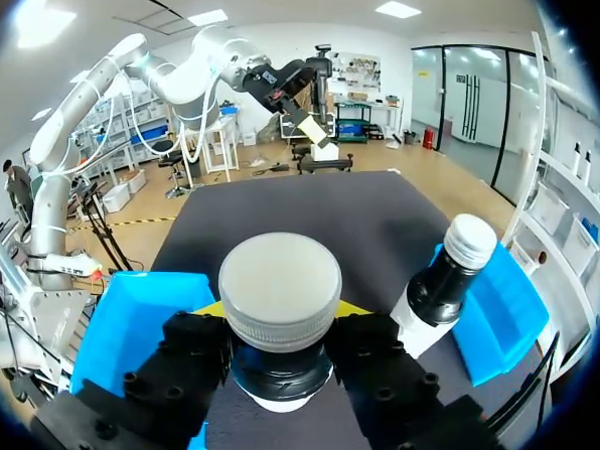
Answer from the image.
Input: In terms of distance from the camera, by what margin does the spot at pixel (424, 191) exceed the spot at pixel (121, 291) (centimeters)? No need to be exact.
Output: 191 cm.
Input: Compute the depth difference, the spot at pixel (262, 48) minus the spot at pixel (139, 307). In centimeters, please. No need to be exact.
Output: 265 cm behind.
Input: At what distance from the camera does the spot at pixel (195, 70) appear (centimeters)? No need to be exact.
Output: Looks like 29 cm.
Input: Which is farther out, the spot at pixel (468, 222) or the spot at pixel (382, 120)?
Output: The spot at pixel (382, 120) lies farther out.
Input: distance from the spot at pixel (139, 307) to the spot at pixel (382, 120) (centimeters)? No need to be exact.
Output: Somewhere around 483 cm.
